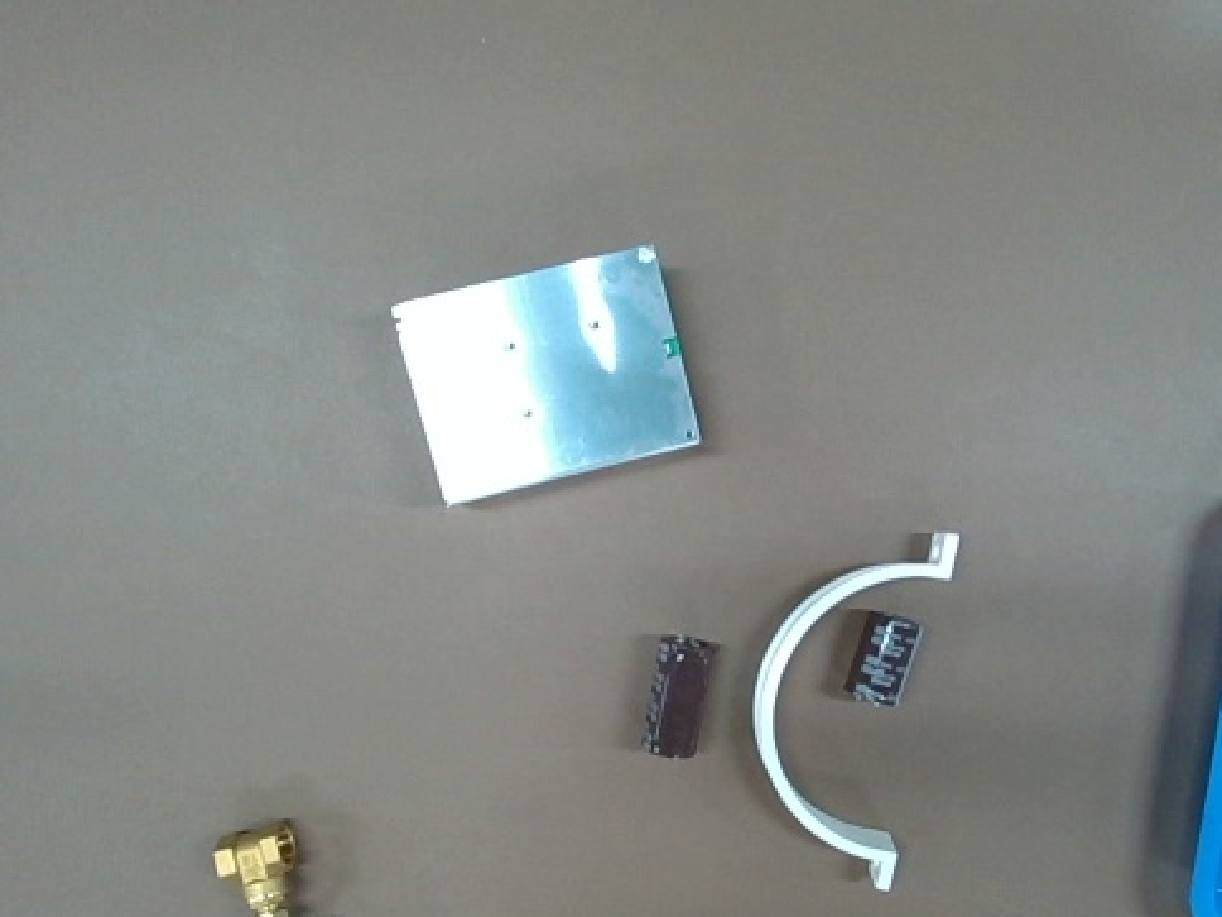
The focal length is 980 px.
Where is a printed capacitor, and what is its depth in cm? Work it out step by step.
Location: (889, 660)
Edges: (870, 702), (896, 617)
Span in the image = sqrt((896 - 870)**2 + (702 - 617)**2) = 89 px
True span ~ 4.7 cm
Distance from the camera = focal length * true span / span in the image = 980 * 4.7 / 89 = 51.8 cm
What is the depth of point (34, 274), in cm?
48.4
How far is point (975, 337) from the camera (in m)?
0.53
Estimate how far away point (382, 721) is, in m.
0.53
